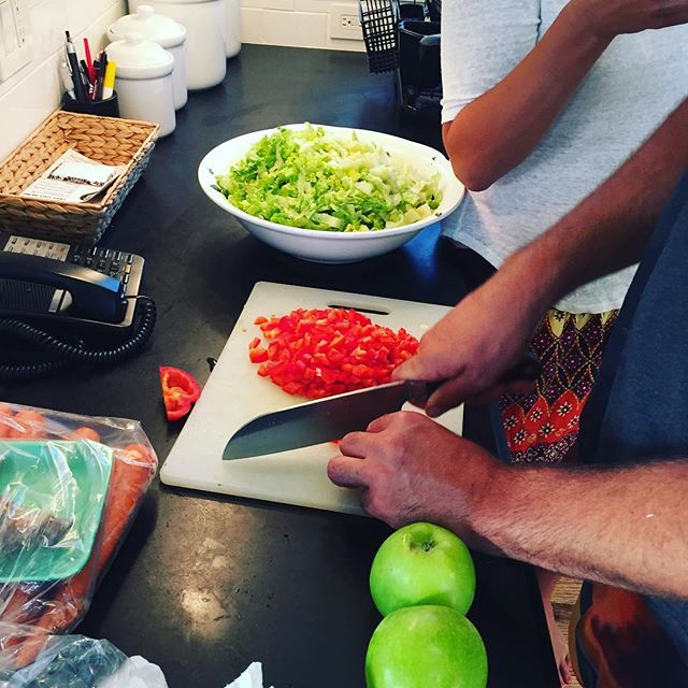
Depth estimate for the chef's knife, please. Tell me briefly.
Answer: It's about 43.3 in away.
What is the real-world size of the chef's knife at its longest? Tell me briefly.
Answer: Probably 12.4 in.
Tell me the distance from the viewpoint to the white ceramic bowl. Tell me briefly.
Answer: 50.6 in.
